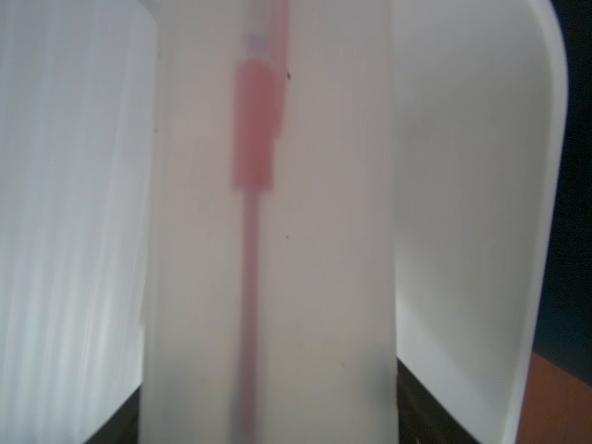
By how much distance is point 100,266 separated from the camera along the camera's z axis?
0.365 feet

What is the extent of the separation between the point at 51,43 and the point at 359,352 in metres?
0.158

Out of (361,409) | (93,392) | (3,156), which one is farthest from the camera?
(93,392)

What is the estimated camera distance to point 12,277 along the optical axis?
101 millimetres

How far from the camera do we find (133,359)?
0.121 meters

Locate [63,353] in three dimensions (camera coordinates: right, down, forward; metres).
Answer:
(-0.109, 0.057, 0.110)

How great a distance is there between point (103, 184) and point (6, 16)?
0.228ft

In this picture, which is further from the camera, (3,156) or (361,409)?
(3,156)

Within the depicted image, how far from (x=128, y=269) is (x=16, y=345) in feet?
0.179

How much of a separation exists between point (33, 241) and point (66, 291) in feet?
0.081

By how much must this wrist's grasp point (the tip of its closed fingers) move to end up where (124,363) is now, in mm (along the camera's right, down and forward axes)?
(-80, 17, 24)

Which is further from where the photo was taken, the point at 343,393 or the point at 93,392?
the point at 93,392

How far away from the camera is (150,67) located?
0.355 feet

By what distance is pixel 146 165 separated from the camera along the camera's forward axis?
0.369 feet

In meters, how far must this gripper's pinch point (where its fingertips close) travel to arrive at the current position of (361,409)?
0.039

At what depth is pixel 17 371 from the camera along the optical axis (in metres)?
0.104

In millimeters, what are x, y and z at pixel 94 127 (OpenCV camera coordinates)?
(-89, -39, 104)

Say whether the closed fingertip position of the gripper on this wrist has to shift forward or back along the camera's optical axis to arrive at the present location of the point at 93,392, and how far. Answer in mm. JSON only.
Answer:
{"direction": "forward", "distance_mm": 20}

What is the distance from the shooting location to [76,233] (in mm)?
107

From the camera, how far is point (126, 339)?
119mm

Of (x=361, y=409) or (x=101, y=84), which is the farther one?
(x=101, y=84)

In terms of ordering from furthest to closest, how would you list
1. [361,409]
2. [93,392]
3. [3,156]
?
[93,392], [3,156], [361,409]

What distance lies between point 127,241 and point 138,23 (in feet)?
0.301

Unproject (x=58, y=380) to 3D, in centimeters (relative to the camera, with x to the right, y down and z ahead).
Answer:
(-11.1, 6.9, 11.0)

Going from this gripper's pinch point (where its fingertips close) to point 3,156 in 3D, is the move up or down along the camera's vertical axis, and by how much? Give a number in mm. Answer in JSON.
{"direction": "up", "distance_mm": 74}

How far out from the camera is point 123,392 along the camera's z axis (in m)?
0.121
